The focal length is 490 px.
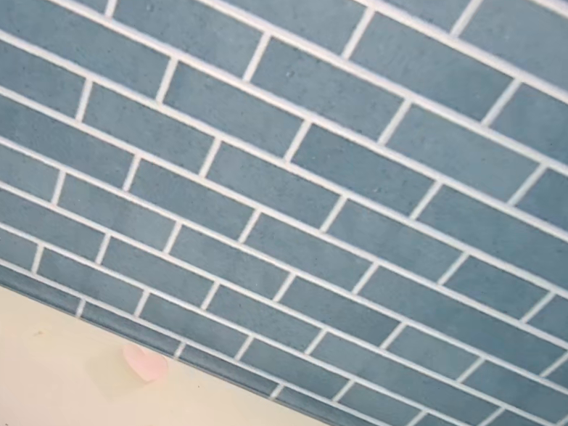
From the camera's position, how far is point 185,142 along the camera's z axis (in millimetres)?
449

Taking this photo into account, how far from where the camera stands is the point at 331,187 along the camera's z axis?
1.582ft

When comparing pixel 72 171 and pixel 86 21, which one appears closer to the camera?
pixel 86 21

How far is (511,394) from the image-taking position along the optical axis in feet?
1.982

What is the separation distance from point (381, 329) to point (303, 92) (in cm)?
24.0

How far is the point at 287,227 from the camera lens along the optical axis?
0.492 m

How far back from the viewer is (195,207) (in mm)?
474

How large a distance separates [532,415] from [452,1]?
0.417 meters

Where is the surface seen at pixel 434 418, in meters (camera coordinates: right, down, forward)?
(0.162, 0.218, 0.606)

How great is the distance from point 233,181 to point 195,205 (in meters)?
0.040

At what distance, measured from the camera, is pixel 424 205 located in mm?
497

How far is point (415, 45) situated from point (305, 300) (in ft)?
0.722

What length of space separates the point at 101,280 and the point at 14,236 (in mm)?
102

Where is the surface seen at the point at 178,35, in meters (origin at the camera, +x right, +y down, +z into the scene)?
(-0.086, -0.132, 0.417)

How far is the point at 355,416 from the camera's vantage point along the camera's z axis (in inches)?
23.32

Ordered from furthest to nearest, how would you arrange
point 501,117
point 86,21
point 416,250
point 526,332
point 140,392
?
point 526,332 > point 416,250 > point 501,117 > point 140,392 > point 86,21

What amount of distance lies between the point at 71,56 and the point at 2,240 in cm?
19.0

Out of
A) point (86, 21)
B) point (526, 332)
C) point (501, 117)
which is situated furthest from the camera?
point (526, 332)

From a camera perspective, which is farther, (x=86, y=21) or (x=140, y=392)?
(x=140, y=392)

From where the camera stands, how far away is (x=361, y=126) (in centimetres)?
46.4

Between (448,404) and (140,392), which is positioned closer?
(140,392)

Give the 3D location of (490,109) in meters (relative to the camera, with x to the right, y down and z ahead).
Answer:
(0.144, -0.066, 0.471)

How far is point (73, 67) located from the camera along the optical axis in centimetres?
41.2
